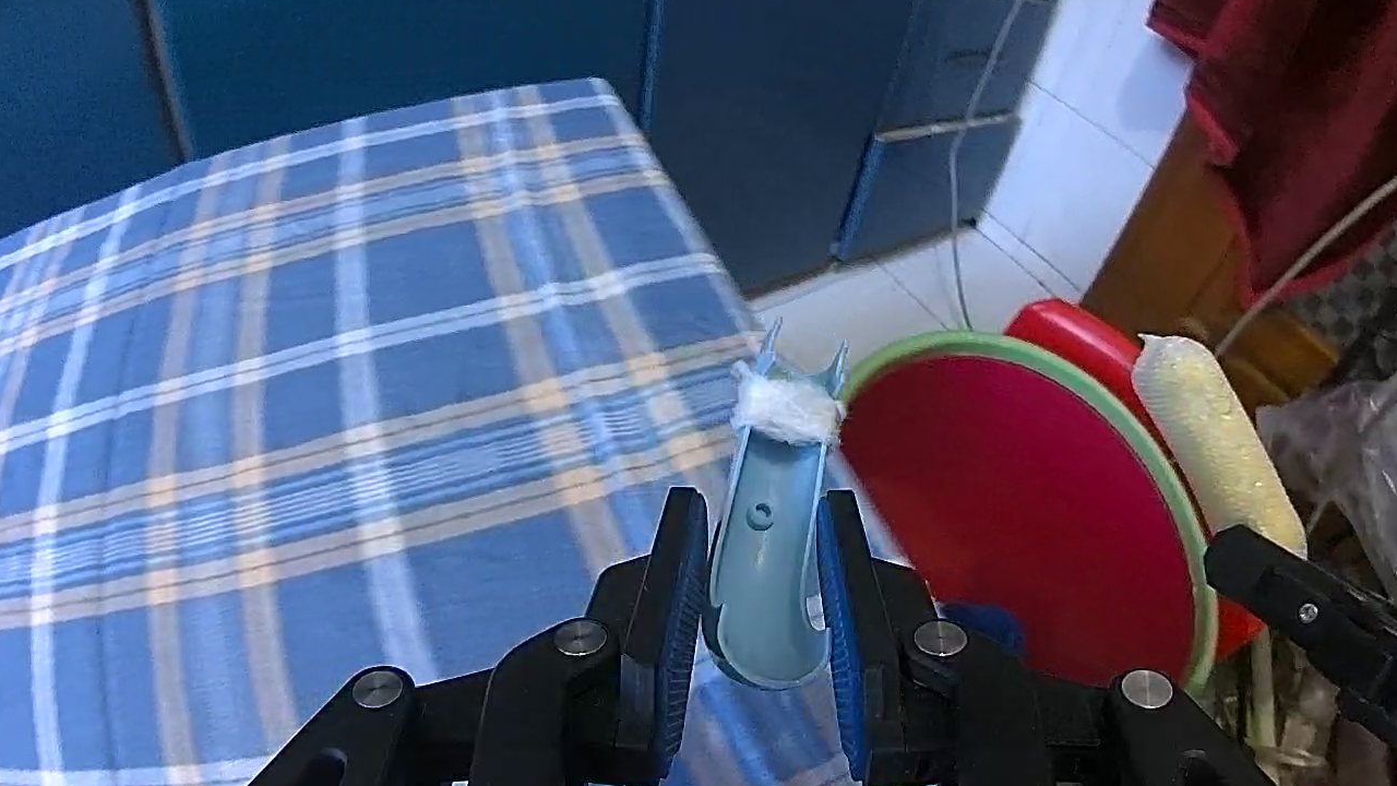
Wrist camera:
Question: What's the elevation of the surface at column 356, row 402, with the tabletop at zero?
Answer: Its height is 0.0 cm.

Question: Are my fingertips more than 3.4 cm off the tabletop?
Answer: Yes

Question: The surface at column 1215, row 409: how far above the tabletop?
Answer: Its height is 9.1 cm.

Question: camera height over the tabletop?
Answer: It's 19.0 cm up.

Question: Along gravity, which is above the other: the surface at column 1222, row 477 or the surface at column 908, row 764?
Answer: The surface at column 908, row 764 is higher.

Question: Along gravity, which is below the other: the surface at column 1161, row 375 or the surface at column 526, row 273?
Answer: It's the surface at column 526, row 273.

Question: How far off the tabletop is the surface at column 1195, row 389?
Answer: It's 9.2 cm up.

